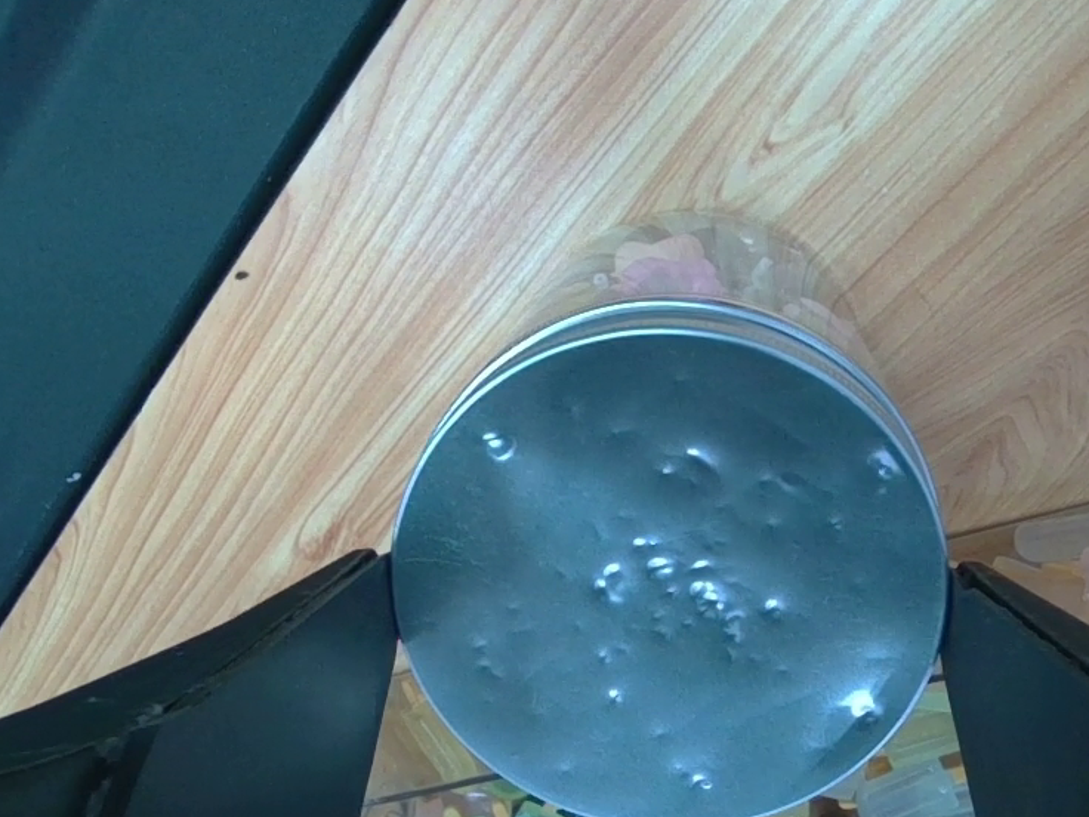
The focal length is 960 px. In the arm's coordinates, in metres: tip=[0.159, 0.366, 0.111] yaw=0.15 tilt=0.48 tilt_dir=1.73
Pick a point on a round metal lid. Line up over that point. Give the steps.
Round metal lid: at (669, 576)
Where the gripper would land: (670, 582)
Offset right in the image ~ 0.000 m
Offset up in the image ~ 0.008 m
Image right, in the arm's axes = (cos(yaw), sin(yaw)) = (cos(0.15), sin(0.15)) = (0.989, 0.149)
Image up, in the arm's axes = (-sin(yaw), cos(yaw)) = (-0.149, 0.989)
Move = offset right * image right + offset up * image up = 0.000 * (0.989, 0.149) + 0.008 * (-0.149, 0.989) = (-0.001, 0.008) m
New position = tip + move = (0.159, 0.366) + (-0.001, 0.008) = (0.158, 0.374) m
Length of the move = sqrt((-0.001)**2 + 0.008**2) = 0.008 m
Lined up already (within 0.02 m)? 0.008 < 0.02, so yes
